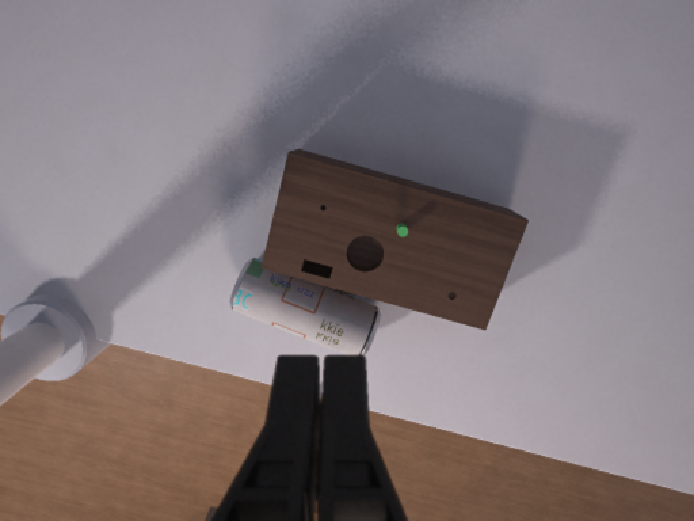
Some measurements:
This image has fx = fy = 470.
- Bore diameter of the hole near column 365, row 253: 0.03 metres
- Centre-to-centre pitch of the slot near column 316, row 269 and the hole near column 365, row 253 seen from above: 0.04 metres
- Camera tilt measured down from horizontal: 74 degrees
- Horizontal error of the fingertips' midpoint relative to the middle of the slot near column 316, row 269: 0.07 metres
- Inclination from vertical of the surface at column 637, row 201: 90 degrees
